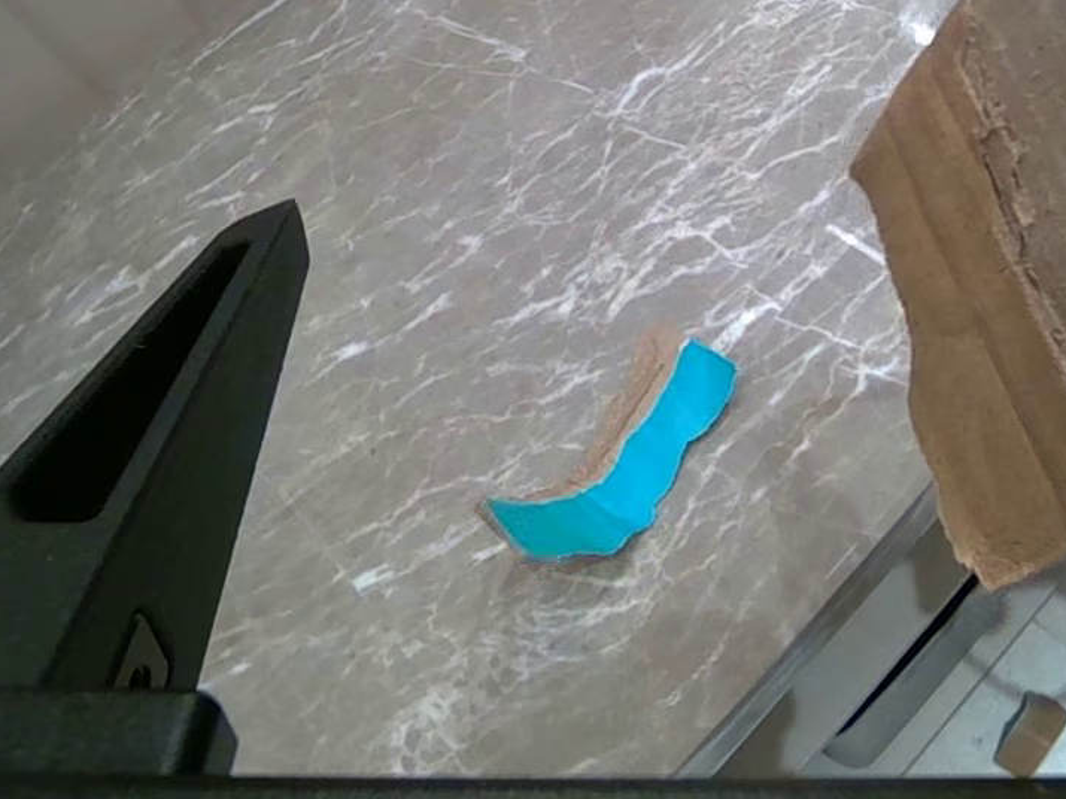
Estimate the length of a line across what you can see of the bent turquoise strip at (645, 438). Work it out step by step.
Physical span ≈ 9.9 cm
Edges: (525, 557), (727, 358)
Span in the image = sqrt((727 - 525)^2 + (557 - 358)^2) = 284 px
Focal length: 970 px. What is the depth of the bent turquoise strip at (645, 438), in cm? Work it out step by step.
Depth = focal length * physical span / span in the image = 970 * 9.9 / 284 = 33.8 cm
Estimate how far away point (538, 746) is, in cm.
30.2
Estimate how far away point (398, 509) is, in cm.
36.7
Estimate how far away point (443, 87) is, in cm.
50.1
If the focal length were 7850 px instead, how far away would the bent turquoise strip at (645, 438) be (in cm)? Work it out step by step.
Depth = focal length * physical span / span in the image = 7850 * 9.9 / 284 = 273.6 cm
